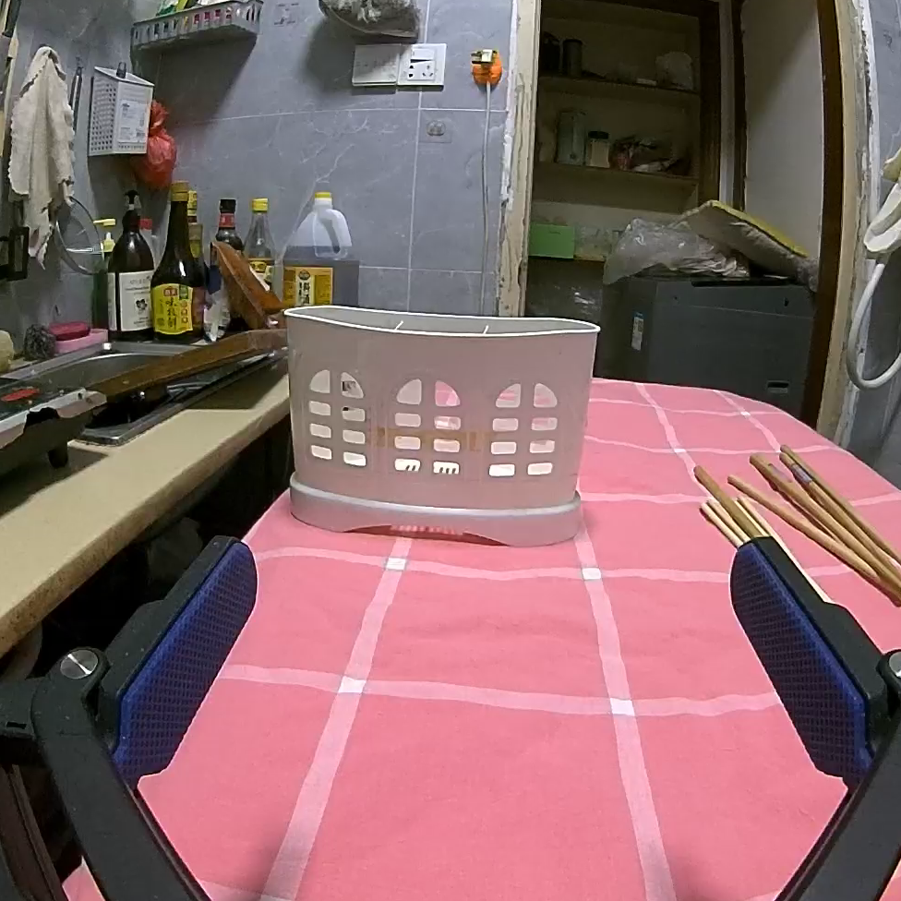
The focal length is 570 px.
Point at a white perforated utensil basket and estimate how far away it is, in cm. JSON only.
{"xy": [420, 422], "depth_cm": 31.5}
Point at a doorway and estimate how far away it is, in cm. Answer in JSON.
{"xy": [692, 18], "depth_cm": 198.1}
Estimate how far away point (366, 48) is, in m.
0.912
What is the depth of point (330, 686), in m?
0.198
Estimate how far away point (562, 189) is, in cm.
223.3
